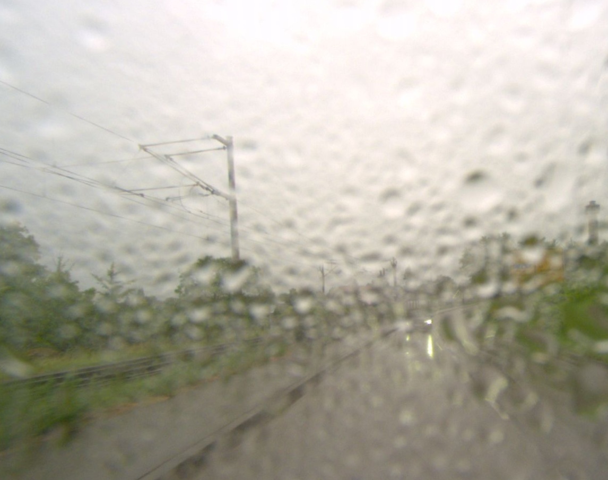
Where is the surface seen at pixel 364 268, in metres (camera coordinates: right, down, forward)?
(6.59, 2.88, 49.50)

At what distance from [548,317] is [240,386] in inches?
562

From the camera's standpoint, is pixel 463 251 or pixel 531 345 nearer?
pixel 531 345

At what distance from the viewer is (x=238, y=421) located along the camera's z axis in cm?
677

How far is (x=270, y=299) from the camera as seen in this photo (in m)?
71.7

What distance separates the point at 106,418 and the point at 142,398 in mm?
1045

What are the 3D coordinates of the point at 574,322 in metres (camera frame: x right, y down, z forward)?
(9.58, 2.81, 15.25)

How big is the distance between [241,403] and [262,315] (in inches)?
2184

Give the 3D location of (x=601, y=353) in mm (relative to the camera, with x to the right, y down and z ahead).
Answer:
(7756, 2862, 10996)

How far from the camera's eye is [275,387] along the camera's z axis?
9590mm

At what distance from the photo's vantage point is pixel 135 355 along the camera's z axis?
973 inches

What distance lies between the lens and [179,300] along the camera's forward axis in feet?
231

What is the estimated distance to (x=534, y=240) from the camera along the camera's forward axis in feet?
182

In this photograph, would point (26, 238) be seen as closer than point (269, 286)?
Yes

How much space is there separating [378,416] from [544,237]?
55586mm

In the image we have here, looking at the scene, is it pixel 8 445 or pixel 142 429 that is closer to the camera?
pixel 8 445

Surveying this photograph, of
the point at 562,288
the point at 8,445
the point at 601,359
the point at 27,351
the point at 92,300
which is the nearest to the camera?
the point at 8,445

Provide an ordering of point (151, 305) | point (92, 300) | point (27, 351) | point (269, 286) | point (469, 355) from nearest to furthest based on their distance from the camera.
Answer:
point (469, 355), point (27, 351), point (92, 300), point (151, 305), point (269, 286)

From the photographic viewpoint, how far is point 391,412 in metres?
7.32

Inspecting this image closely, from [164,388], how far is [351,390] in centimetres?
342

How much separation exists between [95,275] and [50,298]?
4.41 meters

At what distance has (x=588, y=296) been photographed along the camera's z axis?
17.3 metres

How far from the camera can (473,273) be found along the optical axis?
54.6 metres
